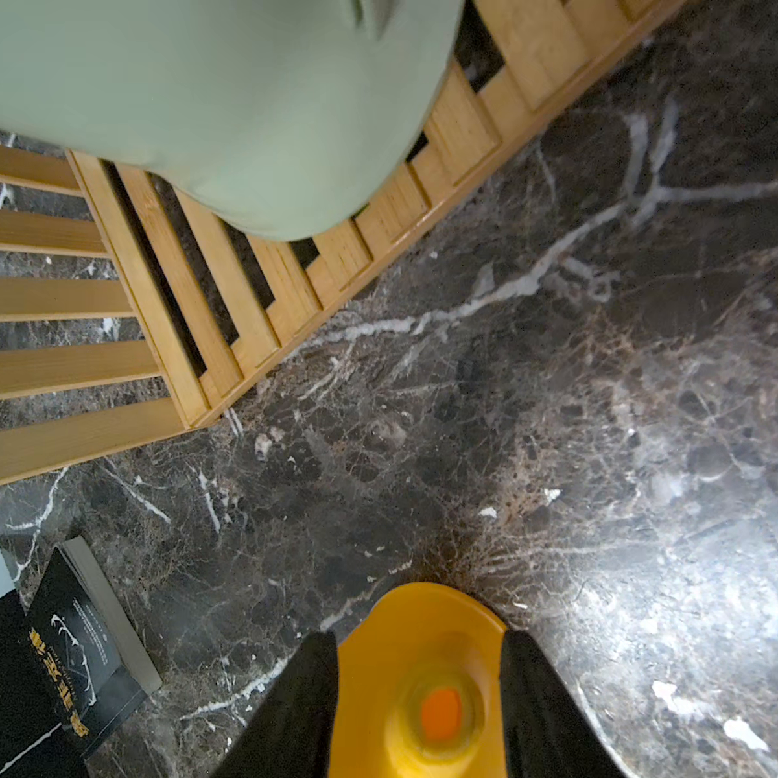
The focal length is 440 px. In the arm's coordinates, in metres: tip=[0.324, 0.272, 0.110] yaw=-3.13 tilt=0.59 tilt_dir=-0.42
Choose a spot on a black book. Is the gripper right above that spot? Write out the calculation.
Black book: at (100, 673)
Going straight down, the gripper lands at: (542, 484)
Offset right in the image ~ -0.364 m
Offset up in the image ~ -0.237 m
Image right, in the arm's axes = (cos(yaw), sin(yaw)) = (cos(-3.13), sin(-3.13)) = (-1.000, -0.012)
Image up, in the arm's axes = (-sin(yaw), cos(yaw)) = (0.012, -1.000)
Move = offset right * image right + offset up * image up = -0.364 * (-1.000, -0.012) + (-0.237) * (0.012, -1.000) = (0.361, 0.241) m
Target = tip + move = (0.324, 0.272) + (0.361, 0.241) = (0.685, 0.513) m
Distance to move = sqrt(0.361**2 + 0.241**2) = 0.434 m
Lined up (within 0.02 m)? 0.434 >= 0.02, so no
